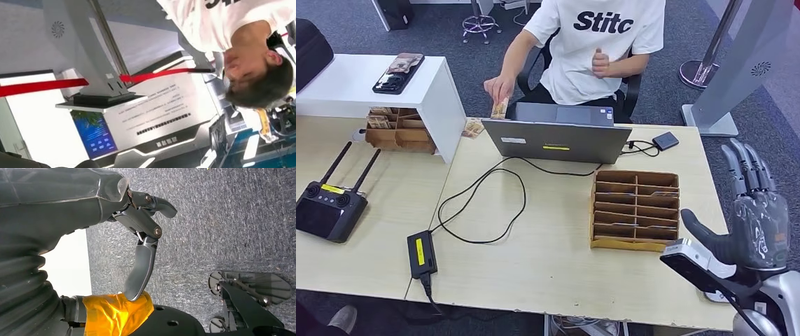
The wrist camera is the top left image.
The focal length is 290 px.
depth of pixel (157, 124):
9.08 meters
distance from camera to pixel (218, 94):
8.83 meters
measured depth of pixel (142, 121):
9.16 meters
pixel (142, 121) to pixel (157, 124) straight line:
0.49 meters
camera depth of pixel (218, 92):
8.83 meters
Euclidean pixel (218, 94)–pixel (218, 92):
0.06 meters
